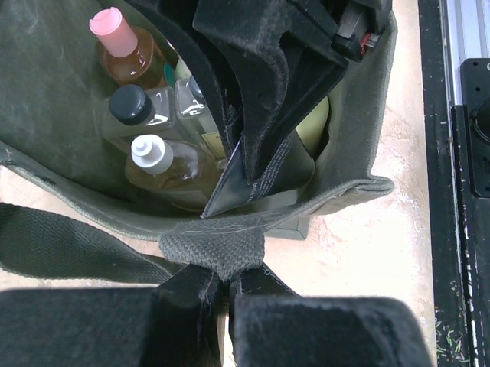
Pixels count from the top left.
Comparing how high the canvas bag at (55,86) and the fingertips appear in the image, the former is higher.
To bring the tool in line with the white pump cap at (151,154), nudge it left.
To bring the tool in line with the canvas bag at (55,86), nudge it left.
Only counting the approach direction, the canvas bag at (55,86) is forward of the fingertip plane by 15.6 cm.
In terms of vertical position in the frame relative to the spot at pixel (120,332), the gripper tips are further up.
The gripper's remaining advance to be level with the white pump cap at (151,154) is 10.2 cm.
